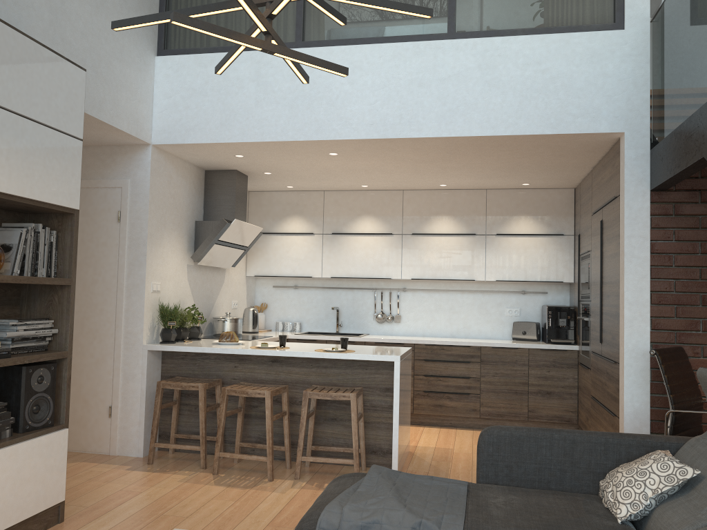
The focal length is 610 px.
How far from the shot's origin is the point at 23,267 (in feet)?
10.3

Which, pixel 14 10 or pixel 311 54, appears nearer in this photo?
pixel 14 10

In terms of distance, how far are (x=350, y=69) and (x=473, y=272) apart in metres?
2.66

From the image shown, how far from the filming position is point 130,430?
4664 millimetres

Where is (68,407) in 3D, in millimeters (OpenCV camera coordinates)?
(-1553, 776, 3331)

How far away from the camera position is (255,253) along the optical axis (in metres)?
6.75

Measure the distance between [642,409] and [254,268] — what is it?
13.6 feet

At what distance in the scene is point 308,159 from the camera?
513cm

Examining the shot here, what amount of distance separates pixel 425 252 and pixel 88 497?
388 centimetres

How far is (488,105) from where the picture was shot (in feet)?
14.0

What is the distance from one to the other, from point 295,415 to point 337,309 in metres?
2.18

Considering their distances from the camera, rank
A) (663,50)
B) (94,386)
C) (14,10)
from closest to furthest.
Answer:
(14,10) < (663,50) < (94,386)

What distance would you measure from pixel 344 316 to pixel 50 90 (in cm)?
424

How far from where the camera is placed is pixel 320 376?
463 cm

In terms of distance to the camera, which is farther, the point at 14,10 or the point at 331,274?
the point at 331,274

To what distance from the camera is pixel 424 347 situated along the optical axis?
6.06 m

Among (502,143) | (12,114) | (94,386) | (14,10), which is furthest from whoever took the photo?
(94,386)

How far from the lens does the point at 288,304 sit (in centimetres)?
697

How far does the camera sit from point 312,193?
6.66 metres

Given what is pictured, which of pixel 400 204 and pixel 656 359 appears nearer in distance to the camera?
pixel 656 359

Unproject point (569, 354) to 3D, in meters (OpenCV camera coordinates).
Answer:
(2.05, 0.85, 5.79)

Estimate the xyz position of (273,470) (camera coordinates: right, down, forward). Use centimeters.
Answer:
(-54, 140, 415)

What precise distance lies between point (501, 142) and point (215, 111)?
2157mm
